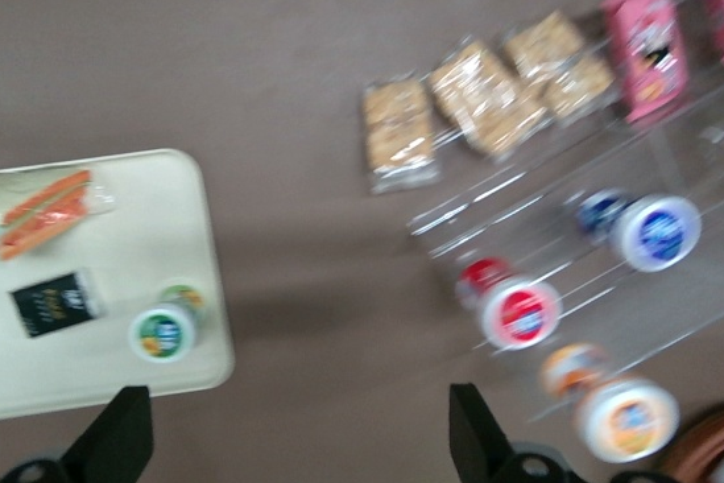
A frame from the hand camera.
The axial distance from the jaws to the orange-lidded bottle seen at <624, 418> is 18.0 cm.
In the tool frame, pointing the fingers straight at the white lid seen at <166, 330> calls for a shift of 15.0 cm to the left and 9.5 cm down.
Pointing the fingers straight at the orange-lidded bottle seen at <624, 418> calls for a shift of 20.7 cm to the right and 11.1 cm down.
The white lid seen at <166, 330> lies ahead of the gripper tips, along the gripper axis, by 30.7 cm.
